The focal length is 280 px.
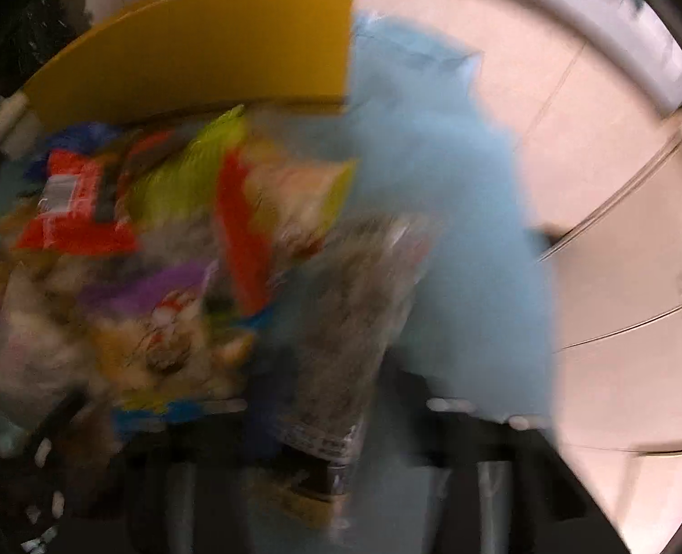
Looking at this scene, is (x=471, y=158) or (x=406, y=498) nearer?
(x=406, y=498)

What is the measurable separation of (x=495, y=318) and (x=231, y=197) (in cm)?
14.2

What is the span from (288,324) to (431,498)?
112 millimetres

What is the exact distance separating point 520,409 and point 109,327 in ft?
0.661

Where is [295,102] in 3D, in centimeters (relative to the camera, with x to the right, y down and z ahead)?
(-3.3, -12.8, 17.4)

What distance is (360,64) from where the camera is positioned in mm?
224

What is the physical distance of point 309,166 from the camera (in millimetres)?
123

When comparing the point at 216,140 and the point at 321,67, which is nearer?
the point at 216,140

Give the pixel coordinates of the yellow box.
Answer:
[205,46]

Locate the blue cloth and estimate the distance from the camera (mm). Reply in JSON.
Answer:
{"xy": [432, 168], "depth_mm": 170}

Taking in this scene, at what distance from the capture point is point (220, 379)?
9.5cm

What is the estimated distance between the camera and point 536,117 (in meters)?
0.402

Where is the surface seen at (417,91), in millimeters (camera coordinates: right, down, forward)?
(71, -172, 208)

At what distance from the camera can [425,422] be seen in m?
0.081

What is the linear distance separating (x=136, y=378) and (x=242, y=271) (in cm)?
6.3

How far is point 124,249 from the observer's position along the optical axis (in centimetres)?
9.1

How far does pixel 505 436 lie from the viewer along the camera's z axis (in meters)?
0.065

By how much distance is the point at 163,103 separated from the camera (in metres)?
0.154

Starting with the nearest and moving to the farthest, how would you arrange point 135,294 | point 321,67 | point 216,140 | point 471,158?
point 135,294 < point 216,140 < point 321,67 < point 471,158
